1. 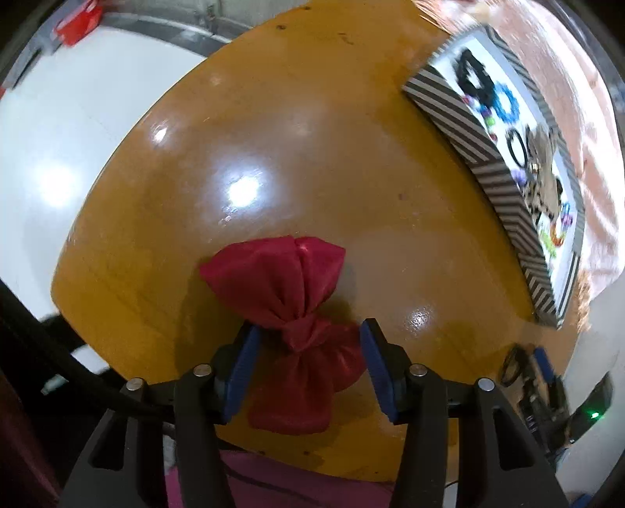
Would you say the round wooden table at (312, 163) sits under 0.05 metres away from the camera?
Nope.
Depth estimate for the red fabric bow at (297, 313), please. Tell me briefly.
Looks like 0.104 metres.
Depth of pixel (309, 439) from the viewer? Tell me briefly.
Depth: 0.138 metres.
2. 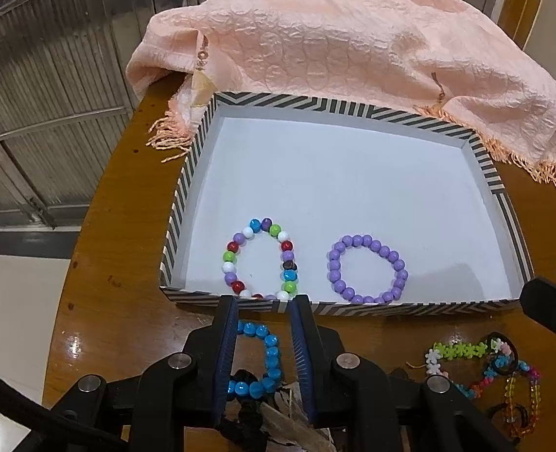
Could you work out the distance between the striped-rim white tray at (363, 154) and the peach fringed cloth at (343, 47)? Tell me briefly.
Around 0.142 metres, point to point.
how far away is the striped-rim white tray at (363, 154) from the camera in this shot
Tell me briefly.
Close to 0.313 metres.
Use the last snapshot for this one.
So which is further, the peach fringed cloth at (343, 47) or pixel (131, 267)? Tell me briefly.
The peach fringed cloth at (343, 47) is further.
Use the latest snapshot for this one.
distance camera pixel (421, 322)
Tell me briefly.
About 0.219 metres from the camera.
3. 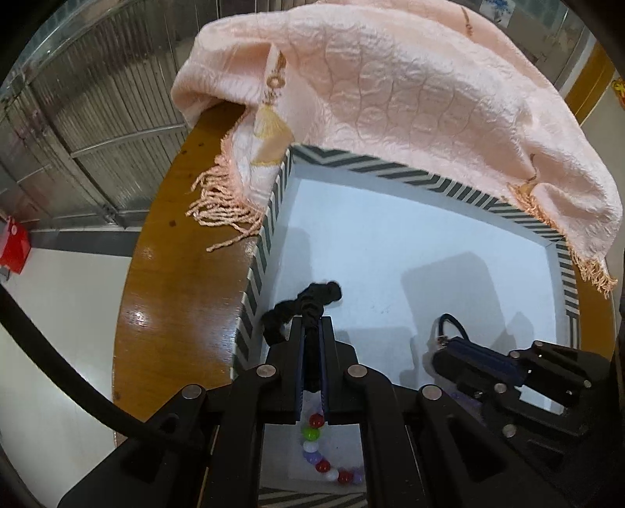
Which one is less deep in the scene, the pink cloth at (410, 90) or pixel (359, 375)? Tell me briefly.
pixel (359, 375)
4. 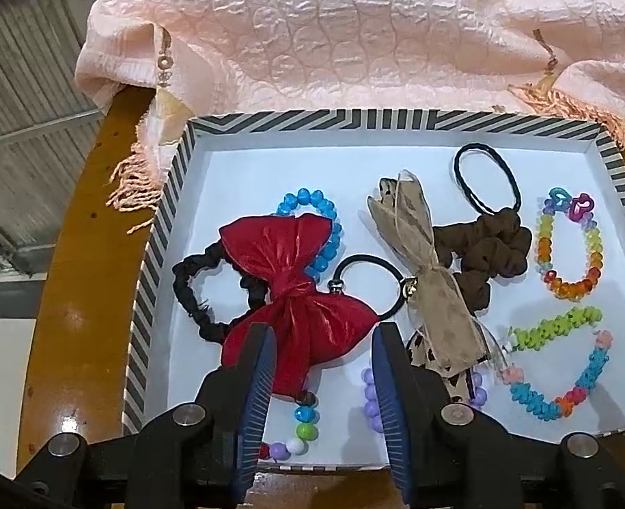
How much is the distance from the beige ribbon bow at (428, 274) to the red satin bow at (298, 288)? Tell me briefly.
It's about 0.072 metres.
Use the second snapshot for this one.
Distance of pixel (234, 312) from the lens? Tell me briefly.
I'd say 0.108 metres.
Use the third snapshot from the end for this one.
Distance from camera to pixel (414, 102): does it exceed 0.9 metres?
Nope.
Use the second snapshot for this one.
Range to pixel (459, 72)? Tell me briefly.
The camera is 0.333 metres from pixel (459, 72).
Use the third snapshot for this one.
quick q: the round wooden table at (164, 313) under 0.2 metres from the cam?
Yep.
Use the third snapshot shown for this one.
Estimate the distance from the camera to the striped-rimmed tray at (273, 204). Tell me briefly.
Depth: 0.135 metres.
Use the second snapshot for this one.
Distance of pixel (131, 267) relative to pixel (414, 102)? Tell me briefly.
Around 0.424 metres, point to point.
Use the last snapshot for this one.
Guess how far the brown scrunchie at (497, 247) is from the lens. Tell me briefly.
Somewhere near 0.236 metres.
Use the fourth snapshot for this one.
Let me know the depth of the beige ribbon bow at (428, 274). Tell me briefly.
It's 0.223 metres away.
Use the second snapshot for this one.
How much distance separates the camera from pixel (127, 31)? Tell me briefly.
0.530 metres, roughly.
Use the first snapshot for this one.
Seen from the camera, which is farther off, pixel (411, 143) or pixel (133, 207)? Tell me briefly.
Pixel (411, 143) is deeper.
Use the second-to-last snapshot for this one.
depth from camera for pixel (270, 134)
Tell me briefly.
I'd estimate 0.145 metres.
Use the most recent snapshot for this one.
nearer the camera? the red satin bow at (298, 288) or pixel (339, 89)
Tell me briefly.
That's the red satin bow at (298, 288).
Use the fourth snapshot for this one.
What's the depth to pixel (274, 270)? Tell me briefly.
Roughly 0.240 metres.
